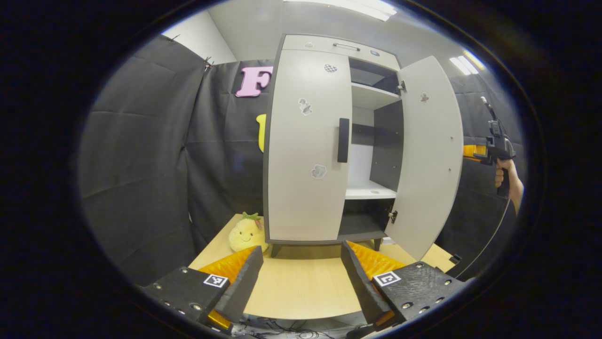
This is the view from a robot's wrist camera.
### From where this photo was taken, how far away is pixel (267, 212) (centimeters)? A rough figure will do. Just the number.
26

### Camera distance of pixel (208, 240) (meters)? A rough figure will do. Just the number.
0.49

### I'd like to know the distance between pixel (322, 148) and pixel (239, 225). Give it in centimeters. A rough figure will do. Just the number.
27

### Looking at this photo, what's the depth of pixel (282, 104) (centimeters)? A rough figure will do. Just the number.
22

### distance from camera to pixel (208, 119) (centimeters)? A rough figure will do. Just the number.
40

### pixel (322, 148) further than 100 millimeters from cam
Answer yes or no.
yes

